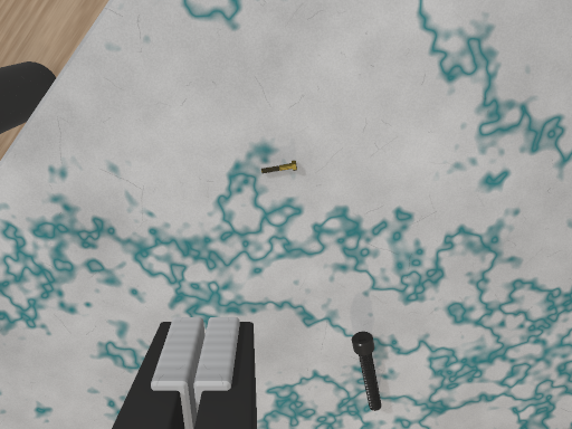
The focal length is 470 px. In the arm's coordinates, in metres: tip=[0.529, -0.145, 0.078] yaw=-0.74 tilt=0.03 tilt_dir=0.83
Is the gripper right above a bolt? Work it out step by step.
Bolt: pixel (280, 168)
Where the gripper would land: (256, 149)
Offset right in the image ≈ 0.012 m
Offset up in the image ≈ -0.008 m
Image right, in the arm's axes = (cos(yaw), sin(yaw)) = (cos(-0.74), sin(-0.74)) = (0.738, -0.674)
Image up, in the arm's axes = (-sin(yaw), cos(yaw)) = (0.674, 0.738)
Move = offset right × image right + offset up × image up = 0.012 × (0.738, -0.674) + (-0.008) × (0.674, 0.738) = (0.003, -0.014) m
Target = tip + move = (0.529, -0.145) + (0.003, -0.014) = (0.532, -0.159) m
Length of the move = √(0.003² + (-0.014)²) = 0.014 m
Lined up (within 0.02 m)? 0.014 < 0.02, so yes
